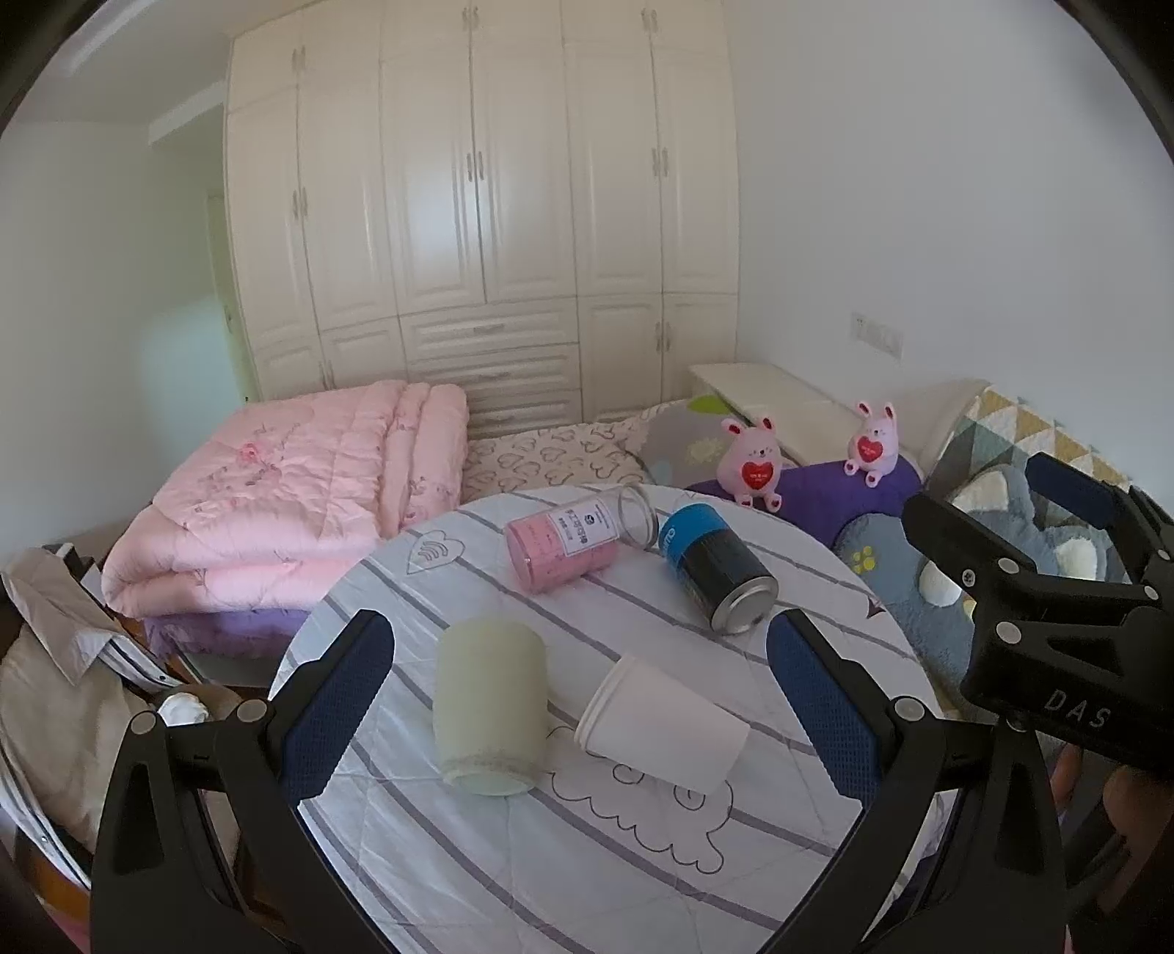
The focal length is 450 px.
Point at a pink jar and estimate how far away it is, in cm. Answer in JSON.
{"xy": [569, 541], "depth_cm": 38.2}
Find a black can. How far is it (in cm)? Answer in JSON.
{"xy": [716, 569], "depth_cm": 34.1}
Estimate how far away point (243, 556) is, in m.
0.74
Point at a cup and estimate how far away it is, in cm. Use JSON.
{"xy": [665, 727], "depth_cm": 22.6}
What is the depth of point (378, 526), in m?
0.83
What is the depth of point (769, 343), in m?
1.77
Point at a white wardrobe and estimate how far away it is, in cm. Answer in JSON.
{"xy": [478, 206], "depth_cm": 159.5}
